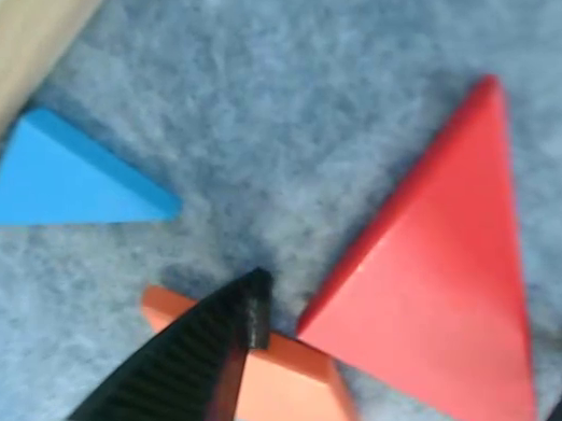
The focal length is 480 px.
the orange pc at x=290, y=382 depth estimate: 11.9 cm.
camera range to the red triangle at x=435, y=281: 9.4 cm.
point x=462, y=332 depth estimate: 10.0 cm.
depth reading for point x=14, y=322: 14.1 cm.
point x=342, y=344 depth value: 10.8 cm.
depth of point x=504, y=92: 7.9 cm.
